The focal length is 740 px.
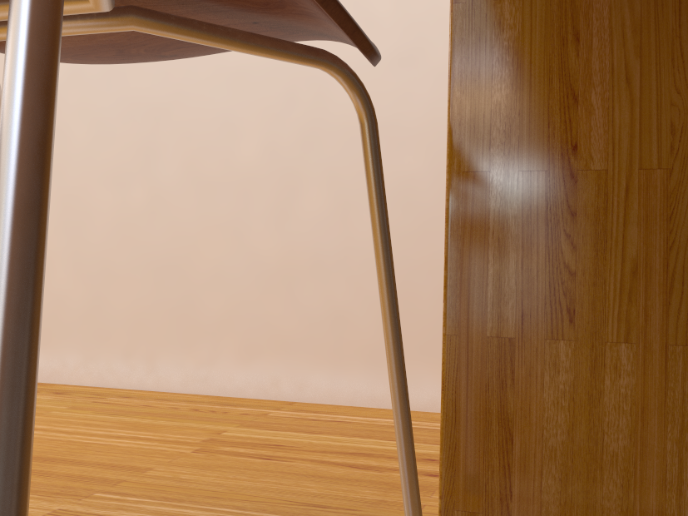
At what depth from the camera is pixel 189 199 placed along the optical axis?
1378 millimetres

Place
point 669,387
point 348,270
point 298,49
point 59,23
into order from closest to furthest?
1. point 59,23
2. point 298,49
3. point 669,387
4. point 348,270

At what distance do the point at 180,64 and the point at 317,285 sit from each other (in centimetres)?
50

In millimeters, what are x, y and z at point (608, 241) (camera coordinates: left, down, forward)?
(-219, -13, 604)

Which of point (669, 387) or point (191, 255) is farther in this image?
point (191, 255)

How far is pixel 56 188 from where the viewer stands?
147 cm

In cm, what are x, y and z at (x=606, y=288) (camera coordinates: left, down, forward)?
(-22, 3, 60)

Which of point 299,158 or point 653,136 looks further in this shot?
point 299,158

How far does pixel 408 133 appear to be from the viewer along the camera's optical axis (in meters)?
1.26

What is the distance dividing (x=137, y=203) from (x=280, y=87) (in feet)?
1.16

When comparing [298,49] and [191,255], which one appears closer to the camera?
[298,49]

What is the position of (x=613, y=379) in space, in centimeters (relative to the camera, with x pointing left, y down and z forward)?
(-22, 10, 60)

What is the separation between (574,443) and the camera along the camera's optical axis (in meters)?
0.61

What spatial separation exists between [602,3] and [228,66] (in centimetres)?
88

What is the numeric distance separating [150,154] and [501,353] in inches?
38.1

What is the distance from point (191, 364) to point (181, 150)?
40 cm

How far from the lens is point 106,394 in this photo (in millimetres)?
1332

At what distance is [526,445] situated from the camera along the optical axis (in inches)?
24.3

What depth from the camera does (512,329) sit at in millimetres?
625

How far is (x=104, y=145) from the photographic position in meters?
1.44

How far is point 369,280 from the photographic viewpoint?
4.16ft

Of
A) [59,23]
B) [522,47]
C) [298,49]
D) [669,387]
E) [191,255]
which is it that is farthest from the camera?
[191,255]

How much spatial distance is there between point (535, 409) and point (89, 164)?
110 centimetres
